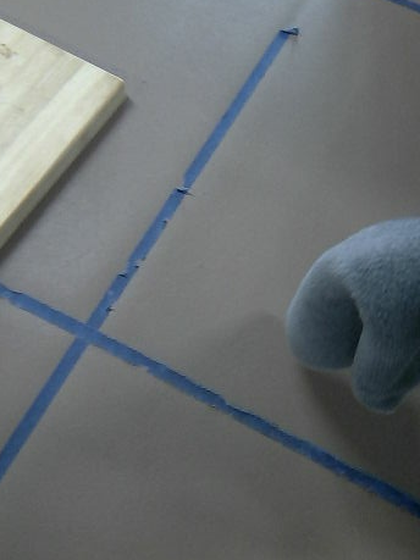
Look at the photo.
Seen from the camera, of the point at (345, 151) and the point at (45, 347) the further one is the point at (345, 151).
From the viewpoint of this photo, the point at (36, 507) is 34.1 cm away.
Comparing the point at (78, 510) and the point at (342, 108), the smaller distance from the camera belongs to the point at (78, 510).
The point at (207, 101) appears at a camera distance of 46.2 cm.
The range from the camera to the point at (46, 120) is 43.5 cm.
